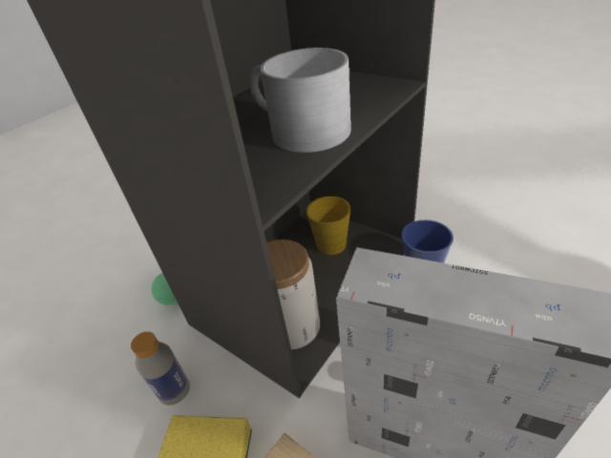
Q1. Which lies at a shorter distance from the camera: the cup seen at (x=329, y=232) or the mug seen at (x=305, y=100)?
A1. mug

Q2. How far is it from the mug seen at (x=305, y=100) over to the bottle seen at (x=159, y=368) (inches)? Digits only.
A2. 14.5

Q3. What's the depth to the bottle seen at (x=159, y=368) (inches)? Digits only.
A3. 19.7

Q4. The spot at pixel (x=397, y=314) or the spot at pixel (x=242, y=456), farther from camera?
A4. spot at pixel (x=242, y=456)

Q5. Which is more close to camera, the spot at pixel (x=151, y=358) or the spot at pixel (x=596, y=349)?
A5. spot at pixel (x=596, y=349)

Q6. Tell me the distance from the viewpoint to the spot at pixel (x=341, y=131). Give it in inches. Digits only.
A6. 17.0

